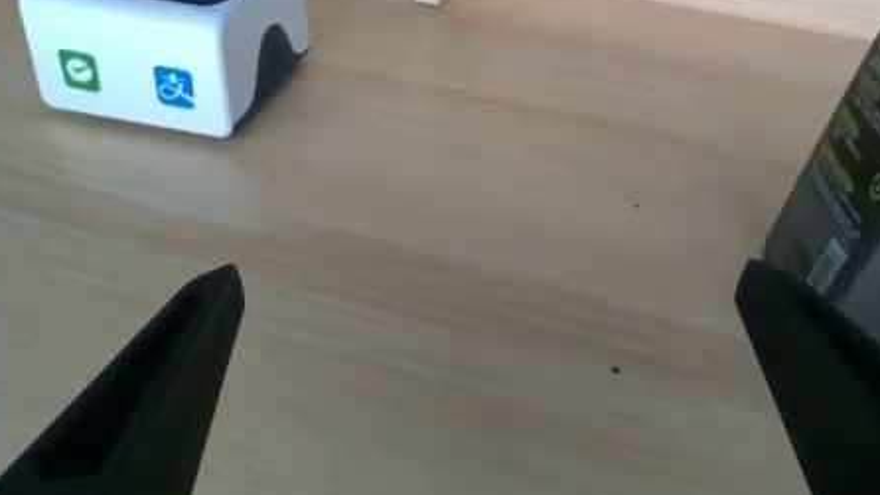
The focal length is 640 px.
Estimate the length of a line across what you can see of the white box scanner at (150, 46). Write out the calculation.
True size ≈ 13.3 cm
Edge pixels: (30, 46), (308, 46)
Apparent size = 308 - 30 = 278 px
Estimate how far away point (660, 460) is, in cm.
19.8
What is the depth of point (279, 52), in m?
0.331
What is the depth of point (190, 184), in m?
0.275
